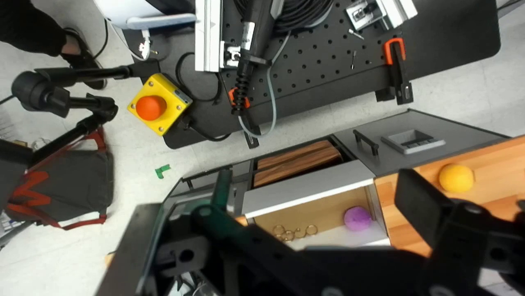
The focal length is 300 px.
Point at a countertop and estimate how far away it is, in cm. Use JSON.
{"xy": [498, 160], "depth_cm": 69.3}
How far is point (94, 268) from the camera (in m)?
1.574
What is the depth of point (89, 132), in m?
0.562
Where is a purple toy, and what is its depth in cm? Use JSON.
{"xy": [357, 218], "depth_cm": 82.1}
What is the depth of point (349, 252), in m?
0.096
